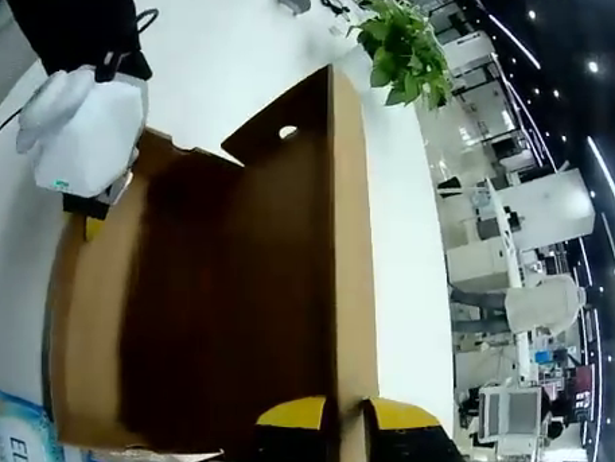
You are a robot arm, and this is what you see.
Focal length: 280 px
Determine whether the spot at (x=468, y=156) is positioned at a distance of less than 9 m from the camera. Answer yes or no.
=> Yes
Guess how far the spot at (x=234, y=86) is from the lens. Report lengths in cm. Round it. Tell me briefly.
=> The z-distance from the camera to the spot at (x=234, y=86) is 47 cm.
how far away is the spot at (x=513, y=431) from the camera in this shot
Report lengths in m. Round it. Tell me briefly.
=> The range from the camera to the spot at (x=513, y=431) is 1.36 m.
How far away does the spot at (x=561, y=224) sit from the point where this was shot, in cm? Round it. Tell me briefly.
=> Along the camera's viewing axis, the spot at (x=561, y=224) is 382 cm out.
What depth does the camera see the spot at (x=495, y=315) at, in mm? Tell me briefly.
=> The camera sees the spot at (x=495, y=315) at a depth of 2092 mm.
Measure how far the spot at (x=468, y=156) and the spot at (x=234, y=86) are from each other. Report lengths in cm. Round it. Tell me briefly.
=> The distance from the spot at (x=468, y=156) to the spot at (x=234, y=86) is 606 cm.
